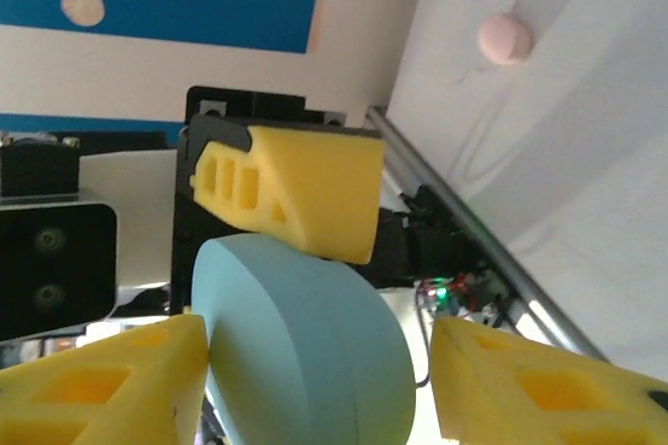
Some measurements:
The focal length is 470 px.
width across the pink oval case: 5cm
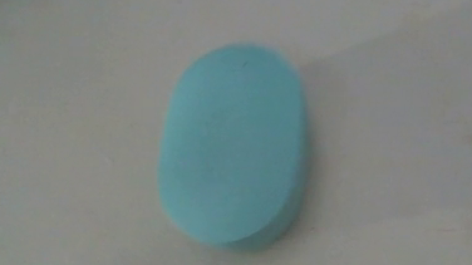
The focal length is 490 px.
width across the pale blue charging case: 4cm
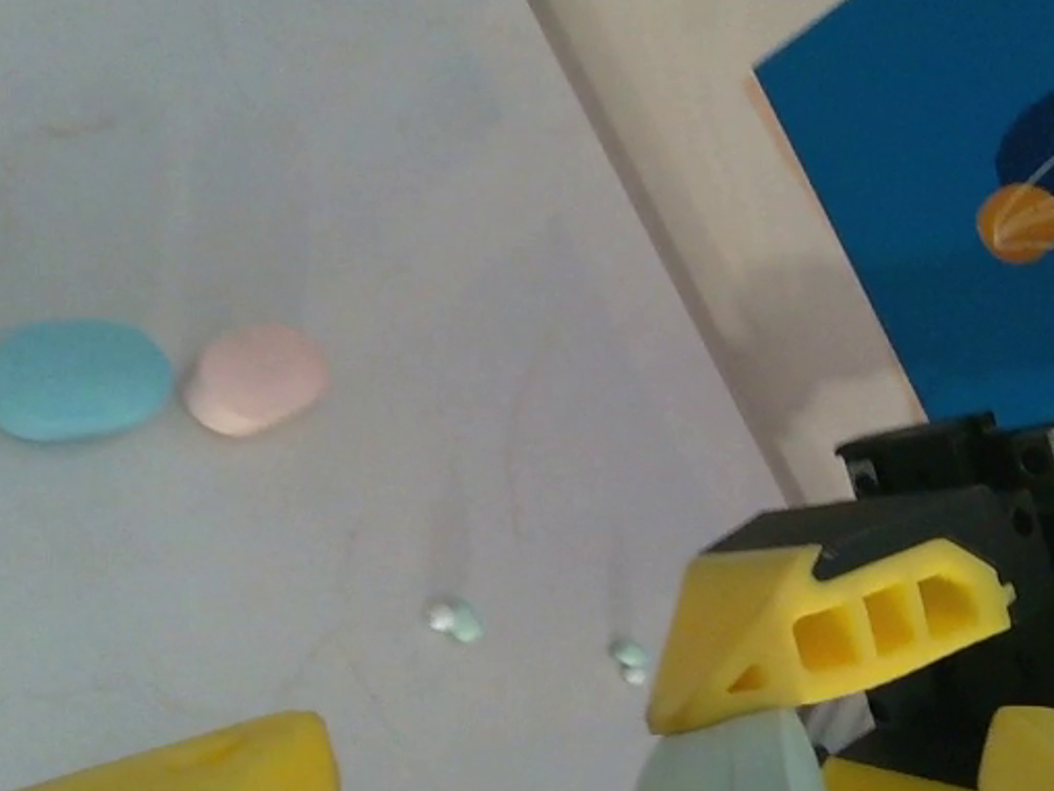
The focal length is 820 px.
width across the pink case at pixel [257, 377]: 4cm
